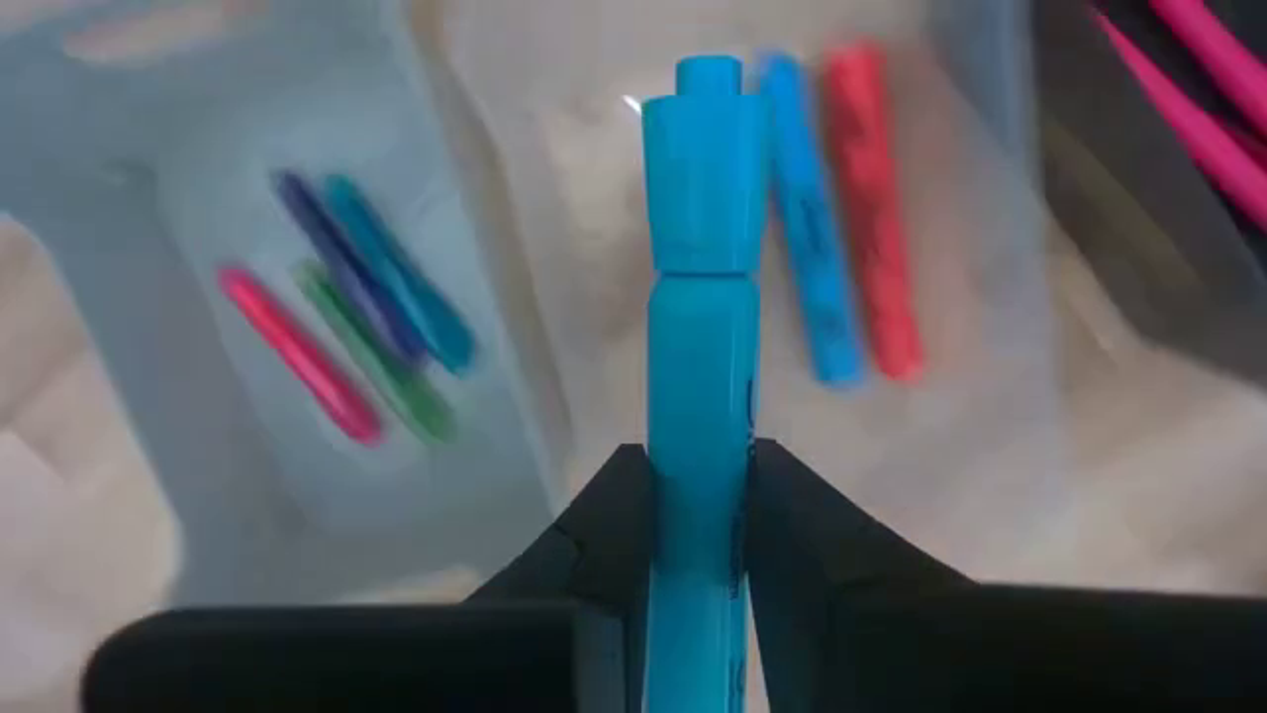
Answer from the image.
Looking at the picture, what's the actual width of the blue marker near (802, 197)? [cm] 1.9 centimeters.
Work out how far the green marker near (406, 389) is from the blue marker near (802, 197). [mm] 171 millimeters.
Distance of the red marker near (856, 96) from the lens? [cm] 21.6 centimeters.
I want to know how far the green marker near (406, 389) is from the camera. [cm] 26.1 centimeters.
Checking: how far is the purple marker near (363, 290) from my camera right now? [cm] 24.8 centimeters.
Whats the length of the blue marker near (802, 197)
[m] 0.120 meters.
